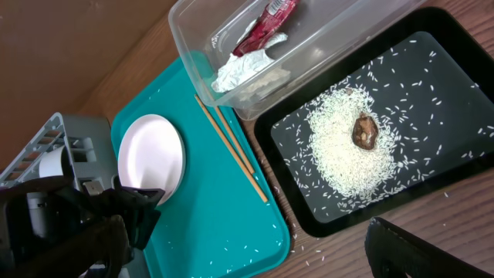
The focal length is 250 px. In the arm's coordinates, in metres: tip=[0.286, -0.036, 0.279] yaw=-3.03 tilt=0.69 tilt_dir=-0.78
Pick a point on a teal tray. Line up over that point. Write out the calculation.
Teal tray: pixel (220, 236)
Where the gripper would land: (338, 180)
Gap right in the picture: about -0.193 m
Gap up in the picture: about -0.103 m
Picture right, in the arm's axes = (cos(yaw), sin(yaw)) = (cos(-3.03), sin(-3.03)) = (-0.994, -0.111)
Picture up, in the arm's axes = (-sin(yaw), cos(yaw)) = (0.111, -0.994)
Move = gap right * picture right + gap up * picture up = -0.193 * (-0.994, -0.111) + (-0.103) * (0.111, -0.994) = (0.180, 0.124) m
Target = tip + move = (0.286, -0.036) + (0.180, 0.124) = (0.466, 0.088) m
Distance to move = sqrt(0.180^2 + 0.124^2) = 0.219 m
Lined up already (within 0.02 m)? 0.219 >= 0.02, so no
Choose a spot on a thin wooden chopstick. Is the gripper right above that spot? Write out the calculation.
Thin wooden chopstick: pixel (256, 184)
Where the gripper would land: (338, 180)
Gap right in the picture: about -0.123 m
Gap up in the picture: about -0.012 m
Picture right, in the arm's axes = (cos(yaw), sin(yaw)) = (cos(-3.03), sin(-3.03)) = (-0.994, -0.111)
Picture up, in the arm's axes = (-sin(yaw), cos(yaw)) = (0.111, -0.994)
Move = gap right * picture right + gap up * picture up = -0.123 * (-0.994, -0.111) + (-0.012) * (0.111, -0.994) = (0.121, 0.026) m
Target = tip + move = (0.286, -0.036) + (0.121, 0.026) = (0.407, -0.010) m
Distance to move = sqrt(0.121^2 + 0.026^2) = 0.124 m
Lined up (within 0.02 m)? 0.124 >= 0.02, so no
